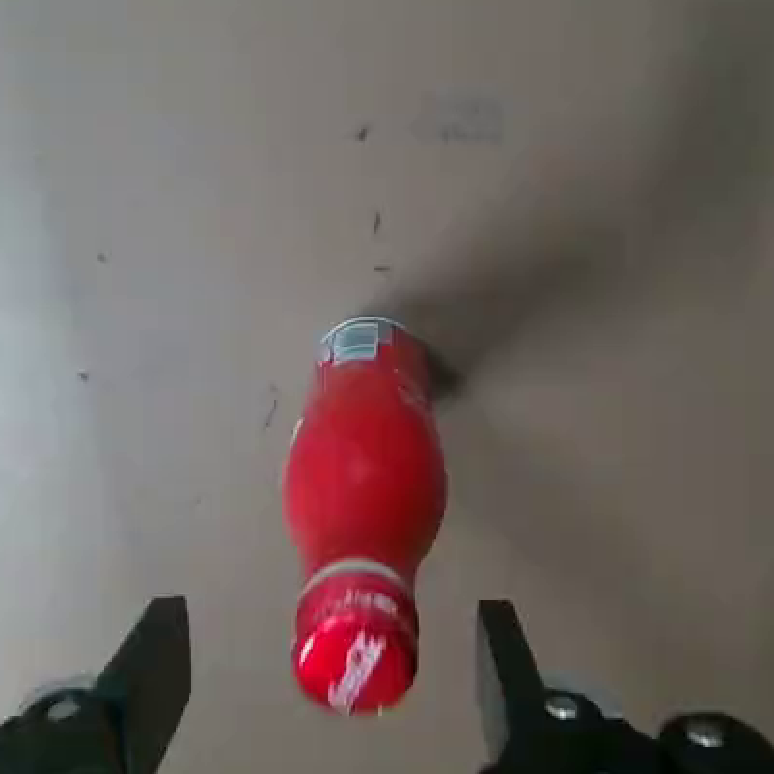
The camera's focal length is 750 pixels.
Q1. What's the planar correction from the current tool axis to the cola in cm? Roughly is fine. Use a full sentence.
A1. The in-plane displacement between the gripper axis and the cola amounts to 1 cm right and 2 cm up.

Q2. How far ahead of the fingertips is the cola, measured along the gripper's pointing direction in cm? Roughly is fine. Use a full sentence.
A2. Moving straight along its axis, the tool tip reaches the level of the cola after 4 cm.

